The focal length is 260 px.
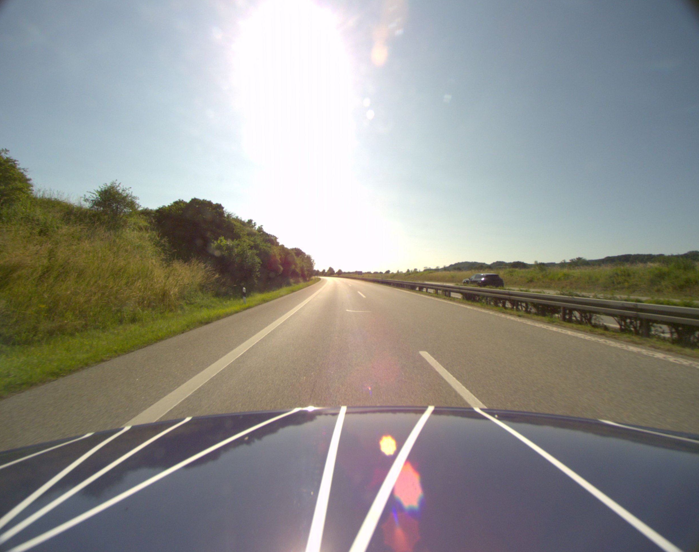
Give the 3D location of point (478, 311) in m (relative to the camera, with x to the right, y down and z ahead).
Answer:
(5.16, 1.42, 10.54)

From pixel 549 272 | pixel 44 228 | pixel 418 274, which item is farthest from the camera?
pixel 418 274

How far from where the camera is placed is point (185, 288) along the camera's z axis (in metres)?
15.3

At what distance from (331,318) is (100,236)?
13921 mm

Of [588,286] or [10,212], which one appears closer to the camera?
[10,212]

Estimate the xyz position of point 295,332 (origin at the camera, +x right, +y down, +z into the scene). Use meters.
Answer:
(-1.62, 1.68, 7.58)

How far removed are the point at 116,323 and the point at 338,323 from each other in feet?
27.3

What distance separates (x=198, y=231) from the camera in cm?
2421

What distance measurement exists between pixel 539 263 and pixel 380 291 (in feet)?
81.8

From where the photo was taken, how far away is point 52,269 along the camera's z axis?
9.37m

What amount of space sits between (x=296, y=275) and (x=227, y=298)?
1499 inches

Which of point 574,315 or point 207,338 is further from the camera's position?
point 574,315

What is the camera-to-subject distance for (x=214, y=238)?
23361 millimetres

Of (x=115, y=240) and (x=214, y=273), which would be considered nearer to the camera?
(x=115, y=240)

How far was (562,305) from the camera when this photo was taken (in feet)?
23.6

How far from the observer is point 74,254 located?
11158mm

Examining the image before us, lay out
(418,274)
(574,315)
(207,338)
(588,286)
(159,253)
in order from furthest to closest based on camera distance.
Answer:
(418,274)
(588,286)
(159,253)
(574,315)
(207,338)

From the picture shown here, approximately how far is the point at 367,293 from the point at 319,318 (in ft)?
37.8

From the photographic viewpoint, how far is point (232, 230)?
25.2m

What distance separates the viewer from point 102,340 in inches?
313

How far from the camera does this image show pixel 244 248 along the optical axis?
2329cm

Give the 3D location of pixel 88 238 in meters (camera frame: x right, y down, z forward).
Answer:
(-13.28, -1.87, 12.81)

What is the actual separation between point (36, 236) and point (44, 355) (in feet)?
26.1
